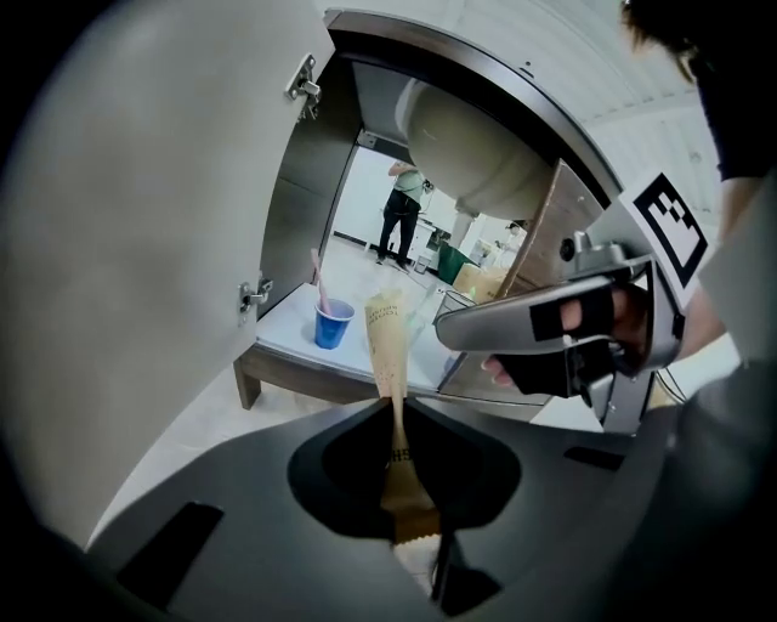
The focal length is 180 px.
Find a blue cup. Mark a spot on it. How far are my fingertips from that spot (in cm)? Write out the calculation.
Where the fingertips would meet: at (404, 394), depth ≈ 11.0 cm
Blue cup: at (330, 327), depth ≈ 29.5 cm
Forward = object depth − fingertip depth = 29.5 − 11.0 = 18.5 cm
Right of the fingertips ≈ -10.9 cm
Down from the fingertips ≈ -2.5 cm
Distance = √(forward² + right² + down²) = √(18.5² + (-10.9)² + (-2.5)²) = 21.6 cm
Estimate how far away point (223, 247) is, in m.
0.142
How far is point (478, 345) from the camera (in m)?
0.103
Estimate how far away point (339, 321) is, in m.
0.290
